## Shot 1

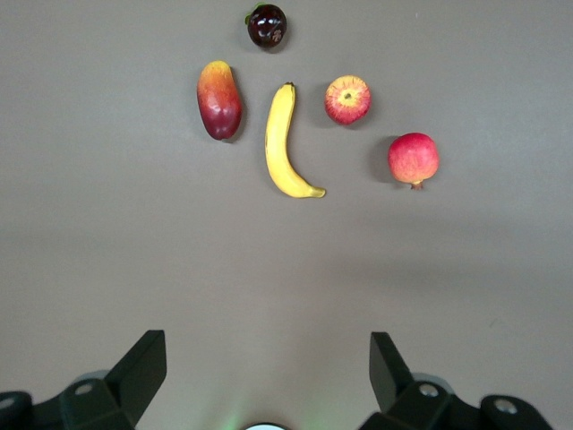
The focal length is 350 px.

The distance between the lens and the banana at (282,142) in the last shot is 55.9 centimetres.
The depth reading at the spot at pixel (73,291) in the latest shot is 66.5 centimetres.
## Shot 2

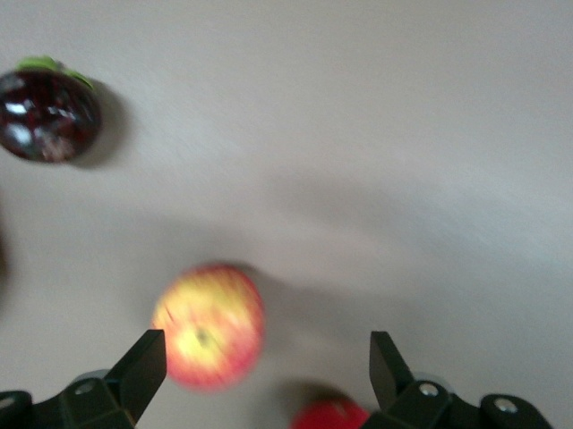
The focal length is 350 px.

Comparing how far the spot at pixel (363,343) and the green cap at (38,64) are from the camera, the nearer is the green cap at (38,64).
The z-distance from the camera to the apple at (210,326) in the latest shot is 20.5 centimetres.
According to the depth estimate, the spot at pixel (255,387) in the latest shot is 27.9 centimetres from the camera.
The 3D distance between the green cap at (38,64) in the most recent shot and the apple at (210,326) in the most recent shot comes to 19.4 centimetres.
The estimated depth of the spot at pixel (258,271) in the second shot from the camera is 26.5 centimetres.
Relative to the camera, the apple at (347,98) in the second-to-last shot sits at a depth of 51.3 centimetres.
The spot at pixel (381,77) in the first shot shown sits 56.3 centimetres from the camera.
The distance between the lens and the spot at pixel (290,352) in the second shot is 27.5 centimetres.
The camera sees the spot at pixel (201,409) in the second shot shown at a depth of 28.2 centimetres.
